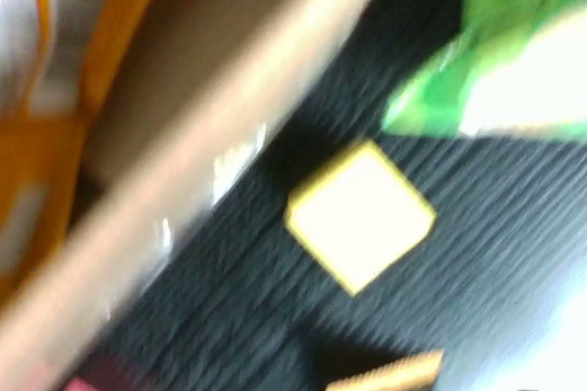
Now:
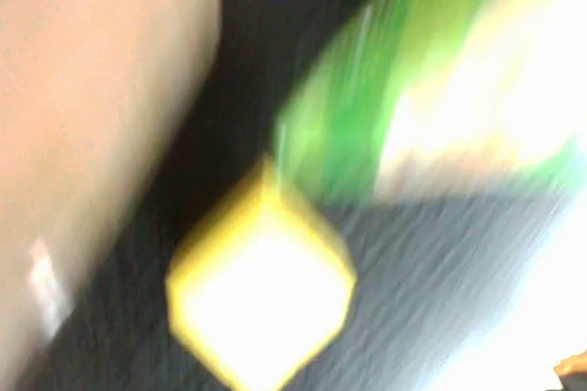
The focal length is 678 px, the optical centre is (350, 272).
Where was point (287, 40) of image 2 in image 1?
out of view
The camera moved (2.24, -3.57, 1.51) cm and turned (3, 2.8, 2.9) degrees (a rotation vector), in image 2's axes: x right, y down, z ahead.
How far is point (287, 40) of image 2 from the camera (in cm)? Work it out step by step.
Same point in image 1: out of view, so can't triangulate
Estimated depth ≈ 22.3 cm
